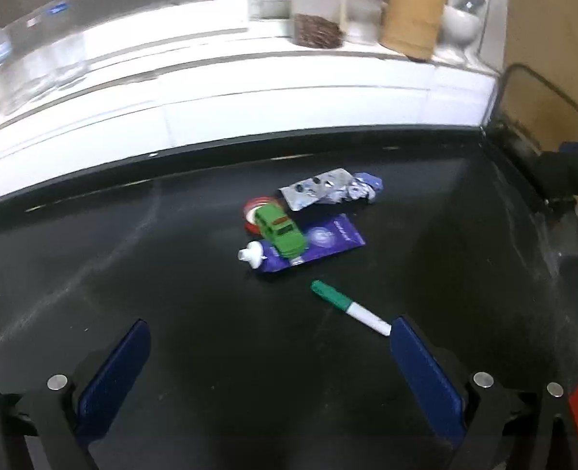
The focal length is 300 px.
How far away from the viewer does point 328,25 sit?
0.346 meters

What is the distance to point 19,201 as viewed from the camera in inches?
14.37

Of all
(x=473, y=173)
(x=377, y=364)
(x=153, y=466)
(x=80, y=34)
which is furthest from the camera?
(x=473, y=173)

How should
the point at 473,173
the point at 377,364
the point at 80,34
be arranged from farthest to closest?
the point at 473,173 → the point at 80,34 → the point at 377,364

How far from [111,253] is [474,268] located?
1.586 ft

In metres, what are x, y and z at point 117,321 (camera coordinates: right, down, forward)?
(-0.188, 0.097, 0.279)

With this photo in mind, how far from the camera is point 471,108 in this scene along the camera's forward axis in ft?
1.618

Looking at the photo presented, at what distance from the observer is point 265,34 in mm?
397

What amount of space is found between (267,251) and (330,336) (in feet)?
0.377

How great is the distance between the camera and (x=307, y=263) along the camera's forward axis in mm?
342

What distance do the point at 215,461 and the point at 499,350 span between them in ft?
1.077

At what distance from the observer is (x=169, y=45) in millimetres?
367

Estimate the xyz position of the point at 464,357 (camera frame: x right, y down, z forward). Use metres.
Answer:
(0.196, 0.133, 0.267)

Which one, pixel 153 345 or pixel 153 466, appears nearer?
pixel 153 466

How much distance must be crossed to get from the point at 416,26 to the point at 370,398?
49.8cm

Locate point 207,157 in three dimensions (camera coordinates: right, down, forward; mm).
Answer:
(-125, -120, 434)

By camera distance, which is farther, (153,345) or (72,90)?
(72,90)

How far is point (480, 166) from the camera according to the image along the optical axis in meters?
0.502

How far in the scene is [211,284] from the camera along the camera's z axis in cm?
31.9

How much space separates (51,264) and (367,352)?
1.377 ft

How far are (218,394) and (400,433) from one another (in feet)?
0.582

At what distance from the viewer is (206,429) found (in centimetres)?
21.9

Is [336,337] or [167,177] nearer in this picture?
[336,337]
